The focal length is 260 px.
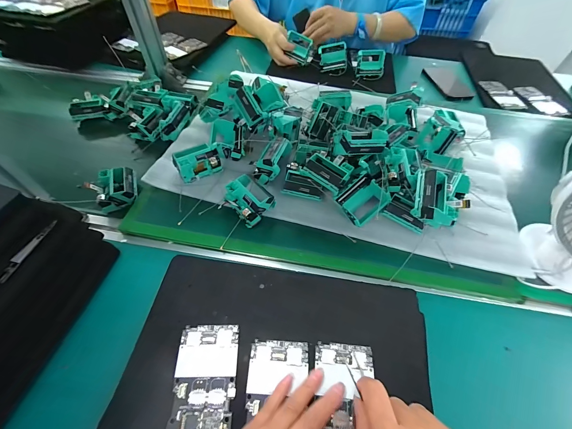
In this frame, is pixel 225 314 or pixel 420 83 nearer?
pixel 225 314

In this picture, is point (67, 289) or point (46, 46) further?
point (46, 46)

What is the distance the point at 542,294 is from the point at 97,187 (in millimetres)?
715

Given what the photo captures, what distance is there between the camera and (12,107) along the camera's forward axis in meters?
0.618

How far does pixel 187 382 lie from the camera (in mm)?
289

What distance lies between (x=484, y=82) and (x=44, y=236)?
3.270 feet

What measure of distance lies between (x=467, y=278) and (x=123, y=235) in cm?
52.4

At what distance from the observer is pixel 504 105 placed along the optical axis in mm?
664

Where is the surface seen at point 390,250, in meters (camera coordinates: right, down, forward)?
(0.161, 0.054, 0.406)

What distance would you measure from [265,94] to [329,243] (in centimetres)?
31.6

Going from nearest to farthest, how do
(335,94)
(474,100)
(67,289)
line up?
(67,289)
(335,94)
(474,100)

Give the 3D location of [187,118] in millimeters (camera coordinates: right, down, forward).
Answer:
(-211, -206, 568)

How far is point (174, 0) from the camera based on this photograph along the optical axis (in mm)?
1286

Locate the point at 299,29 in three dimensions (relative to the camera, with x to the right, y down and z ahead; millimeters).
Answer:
(37, -509, 727)

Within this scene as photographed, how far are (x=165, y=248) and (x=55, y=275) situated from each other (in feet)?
0.460

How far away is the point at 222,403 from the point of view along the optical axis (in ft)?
0.921

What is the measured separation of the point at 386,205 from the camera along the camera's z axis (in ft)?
1.343

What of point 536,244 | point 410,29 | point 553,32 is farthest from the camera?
point 553,32

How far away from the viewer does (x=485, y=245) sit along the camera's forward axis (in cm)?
41.0

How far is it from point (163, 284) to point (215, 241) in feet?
0.305

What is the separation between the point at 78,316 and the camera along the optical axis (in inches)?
13.34

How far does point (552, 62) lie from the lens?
1.333 metres

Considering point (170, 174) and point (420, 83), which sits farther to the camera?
point (420, 83)
